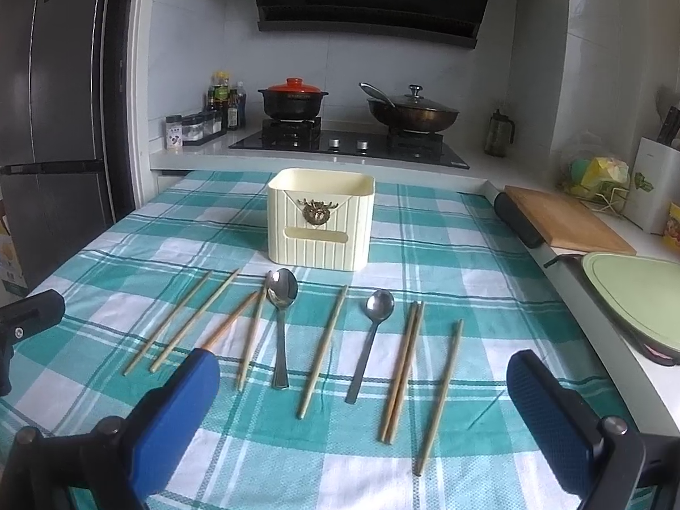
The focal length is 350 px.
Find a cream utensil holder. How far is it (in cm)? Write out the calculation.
Pixel: (318, 211)
Opposite edges: (267, 214), (371, 223)
Size in pixels = sqrt((371 - 267)^2 + (223 - 214)^2) = 104 px
True size: about 15.8 cm
Distance from the camera = focal length * true size / size in pixels = 350 * 15.8 / 104 = 53.2 cm
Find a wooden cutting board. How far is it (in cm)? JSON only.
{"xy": [564, 222], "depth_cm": 63.1}
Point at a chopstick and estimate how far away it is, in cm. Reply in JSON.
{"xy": [457, 337], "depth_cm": 42.2}
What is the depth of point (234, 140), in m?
1.142
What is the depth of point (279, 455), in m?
0.260
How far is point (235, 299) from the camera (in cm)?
45.6
